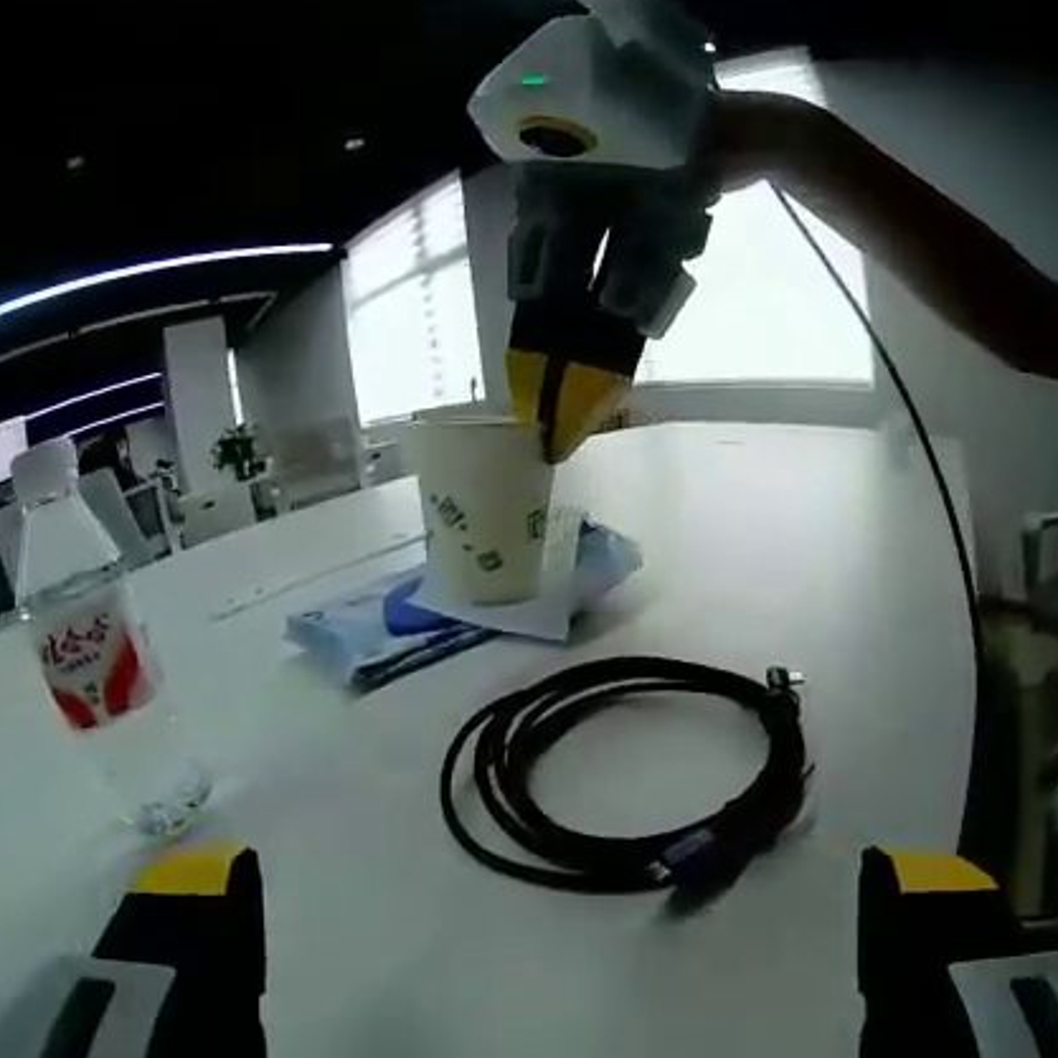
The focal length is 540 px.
* **the white paper cup width:** 5 cm.
